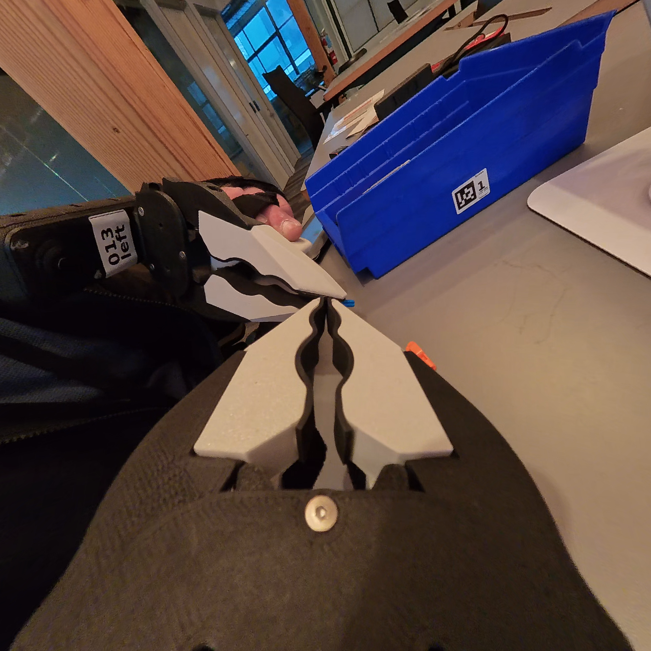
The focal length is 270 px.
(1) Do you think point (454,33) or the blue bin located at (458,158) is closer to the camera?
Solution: The blue bin located at (458,158) is closer.
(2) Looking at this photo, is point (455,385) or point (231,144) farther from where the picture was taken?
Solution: It would be point (231,144).
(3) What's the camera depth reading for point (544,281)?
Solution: 221 millimetres, roughly.
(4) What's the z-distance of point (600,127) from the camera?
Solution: The depth is 300 millimetres.
